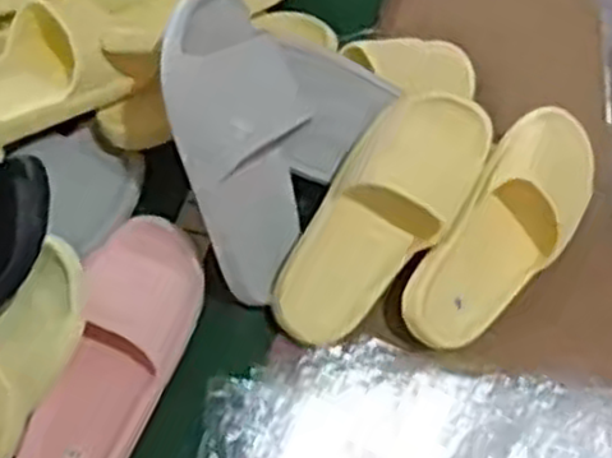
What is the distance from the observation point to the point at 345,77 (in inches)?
30.34

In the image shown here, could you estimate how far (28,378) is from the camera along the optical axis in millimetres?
667

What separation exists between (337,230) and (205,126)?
134 mm

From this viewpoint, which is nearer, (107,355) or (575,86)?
(107,355)

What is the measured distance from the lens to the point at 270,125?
0.734m

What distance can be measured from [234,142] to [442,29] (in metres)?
0.312

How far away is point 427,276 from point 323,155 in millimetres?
134

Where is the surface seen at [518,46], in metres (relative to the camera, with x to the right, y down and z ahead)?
(0.213, -0.184, 0.906)

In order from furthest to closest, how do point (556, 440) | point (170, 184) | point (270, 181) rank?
point (170, 184)
point (270, 181)
point (556, 440)

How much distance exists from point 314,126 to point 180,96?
117 millimetres

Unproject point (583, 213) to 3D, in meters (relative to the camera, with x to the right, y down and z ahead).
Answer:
(0.241, -0.014, 0.774)

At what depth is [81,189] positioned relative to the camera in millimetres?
801

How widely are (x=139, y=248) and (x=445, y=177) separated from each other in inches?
10.42

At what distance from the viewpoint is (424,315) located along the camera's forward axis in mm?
742

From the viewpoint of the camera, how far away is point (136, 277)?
0.751 meters

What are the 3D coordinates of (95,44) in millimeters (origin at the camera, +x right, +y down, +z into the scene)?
(-182, -160, 801)

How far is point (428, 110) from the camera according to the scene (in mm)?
764

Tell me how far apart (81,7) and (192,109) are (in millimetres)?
197

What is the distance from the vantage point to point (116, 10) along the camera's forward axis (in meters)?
0.848

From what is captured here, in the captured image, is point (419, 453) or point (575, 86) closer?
point (419, 453)

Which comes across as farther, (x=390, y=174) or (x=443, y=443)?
(x=390, y=174)

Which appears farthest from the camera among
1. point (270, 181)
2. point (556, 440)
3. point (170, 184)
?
point (170, 184)

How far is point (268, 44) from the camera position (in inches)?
29.00
